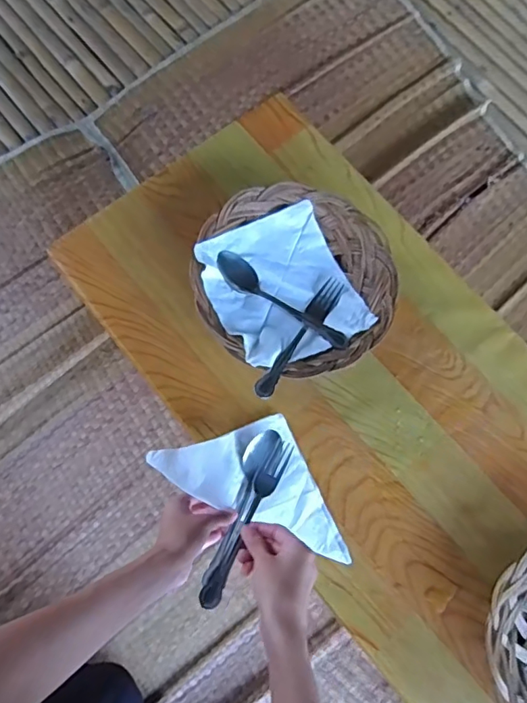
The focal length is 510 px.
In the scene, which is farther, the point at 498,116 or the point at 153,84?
the point at 498,116

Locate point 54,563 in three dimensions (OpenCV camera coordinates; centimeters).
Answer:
(-34.2, 34.8, 76.9)

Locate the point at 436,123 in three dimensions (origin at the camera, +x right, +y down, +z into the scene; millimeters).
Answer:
(342, -456, 1164)

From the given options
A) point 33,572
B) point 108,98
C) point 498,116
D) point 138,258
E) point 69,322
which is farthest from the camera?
point 498,116

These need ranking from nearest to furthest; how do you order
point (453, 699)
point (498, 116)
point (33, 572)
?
1. point (453, 699)
2. point (33, 572)
3. point (498, 116)

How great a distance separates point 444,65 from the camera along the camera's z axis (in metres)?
1.21

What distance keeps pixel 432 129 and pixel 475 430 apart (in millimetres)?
759

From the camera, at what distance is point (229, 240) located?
0.63m

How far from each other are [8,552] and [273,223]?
652mm

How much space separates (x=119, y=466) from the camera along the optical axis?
83.7cm

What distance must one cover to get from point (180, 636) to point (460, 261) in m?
0.86

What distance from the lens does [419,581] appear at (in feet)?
1.85

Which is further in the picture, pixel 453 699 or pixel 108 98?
pixel 108 98

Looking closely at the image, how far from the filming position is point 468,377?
0.65 m

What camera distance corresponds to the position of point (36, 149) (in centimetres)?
100.0

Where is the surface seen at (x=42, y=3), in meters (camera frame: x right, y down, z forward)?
(-0.476, -0.734, 1.115)

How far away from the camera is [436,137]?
3.797 feet

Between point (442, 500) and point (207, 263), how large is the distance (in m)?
0.38

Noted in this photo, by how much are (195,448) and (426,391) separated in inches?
11.09

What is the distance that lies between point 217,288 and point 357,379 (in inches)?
7.72

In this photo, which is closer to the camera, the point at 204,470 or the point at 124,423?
the point at 204,470

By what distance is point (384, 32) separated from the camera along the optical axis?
1.22 m

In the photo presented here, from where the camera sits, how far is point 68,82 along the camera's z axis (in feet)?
3.50
